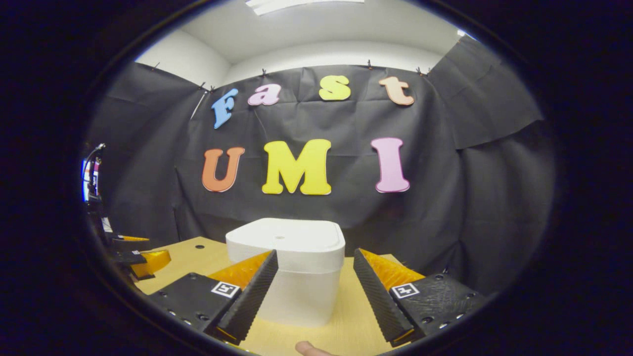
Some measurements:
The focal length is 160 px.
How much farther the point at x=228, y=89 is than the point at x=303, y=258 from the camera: 71.2 centimeters.
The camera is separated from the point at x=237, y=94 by 89.3 centimeters.
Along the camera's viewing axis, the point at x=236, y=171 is 80.3 centimeters out.
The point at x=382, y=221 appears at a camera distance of 69.1 centimeters.
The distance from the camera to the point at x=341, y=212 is 72.4 centimeters.
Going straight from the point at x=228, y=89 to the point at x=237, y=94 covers 18.2 centimeters.
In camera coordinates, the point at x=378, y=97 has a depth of 73.8 centimeters.
